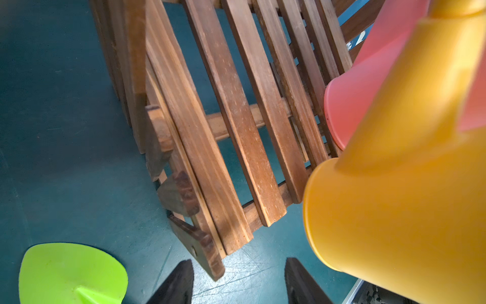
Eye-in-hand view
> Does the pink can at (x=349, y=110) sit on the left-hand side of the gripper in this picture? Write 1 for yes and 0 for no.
0
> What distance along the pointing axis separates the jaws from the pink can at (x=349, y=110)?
Looking down the gripper's axis, the fingertips are behind the pink can at (x=349, y=110) by 11.5cm.
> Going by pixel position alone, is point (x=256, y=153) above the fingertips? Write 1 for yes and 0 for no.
1.
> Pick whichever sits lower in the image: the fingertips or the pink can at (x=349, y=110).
The fingertips are lower in the image.
